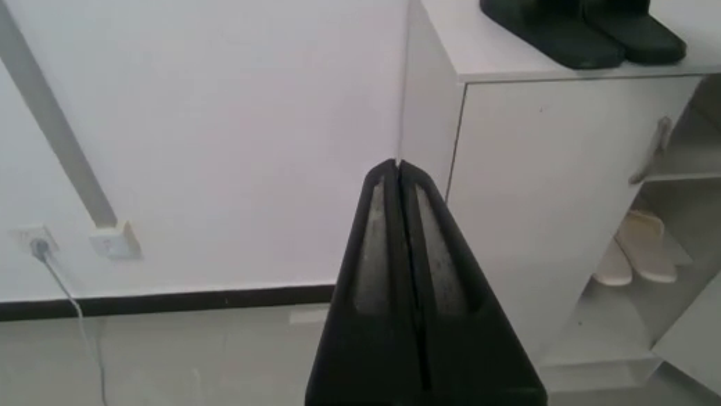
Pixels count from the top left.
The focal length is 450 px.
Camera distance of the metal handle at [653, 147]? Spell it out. Fifty-four centimetres
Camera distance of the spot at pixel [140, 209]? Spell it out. Ninety-three centimetres
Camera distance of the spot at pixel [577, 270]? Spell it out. Seventy-two centimetres
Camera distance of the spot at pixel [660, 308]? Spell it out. Ninety-one centimetres
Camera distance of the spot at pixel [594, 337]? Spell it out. Ninety-eight centimetres
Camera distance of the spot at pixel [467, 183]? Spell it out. Fifty-five centimetres
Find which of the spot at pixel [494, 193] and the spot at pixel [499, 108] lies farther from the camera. The spot at pixel [494, 193]
